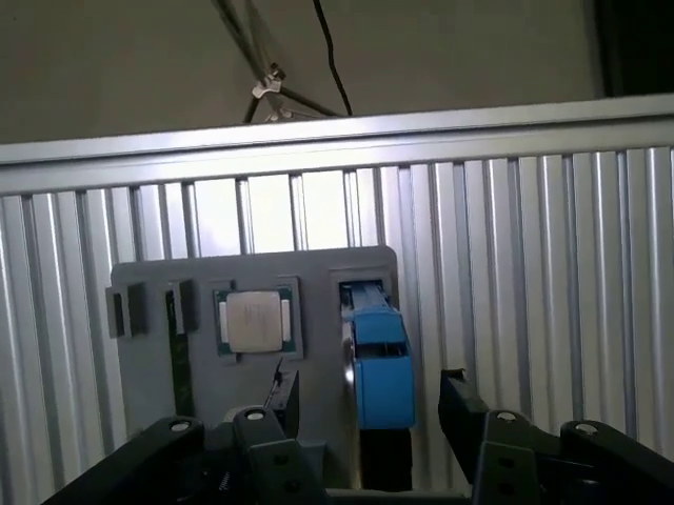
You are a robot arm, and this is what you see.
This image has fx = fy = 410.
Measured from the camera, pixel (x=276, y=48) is 104.6 cm away.
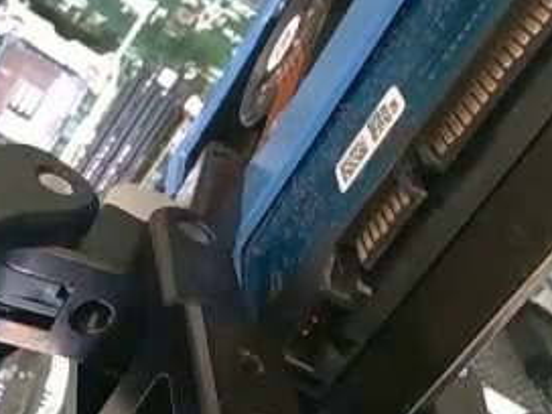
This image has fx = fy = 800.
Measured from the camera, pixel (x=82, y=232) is 10.3 cm away.
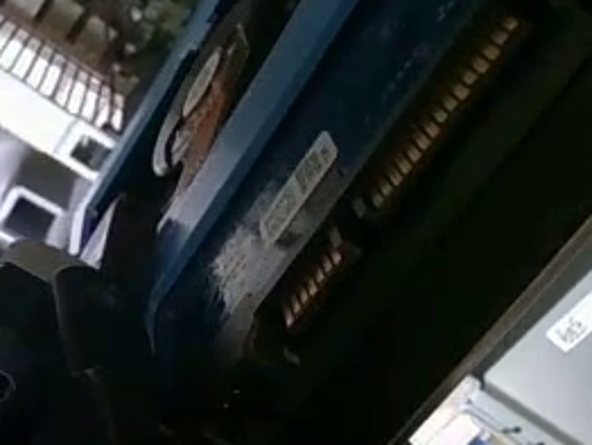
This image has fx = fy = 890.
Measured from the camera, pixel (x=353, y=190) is 9.7 cm away.
